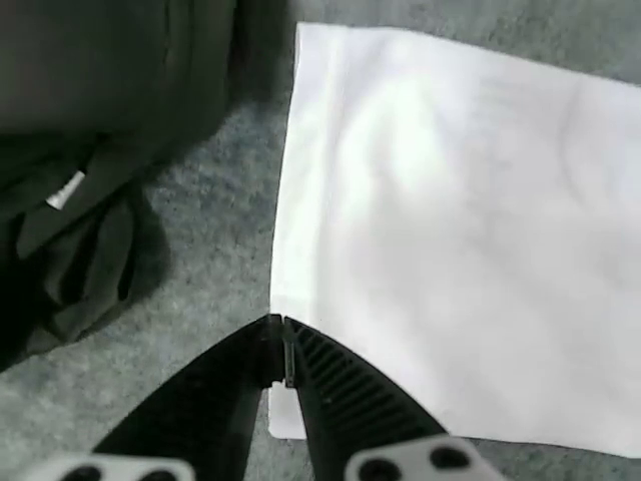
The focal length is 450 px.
**Guess how far the spot at pixel [461, 228] is from the lens. (Unit: m)**
about 0.174 metres

**how much farther is the spot at pixel [227, 151] compared to the spot at pixel [52, 104]
(Unit: m)**
about 0.077 metres

**Is distance camera to the spot at pixel [465, 327] smaller than 0.26 metres? Write 1 for yes and 0 for no.**
1

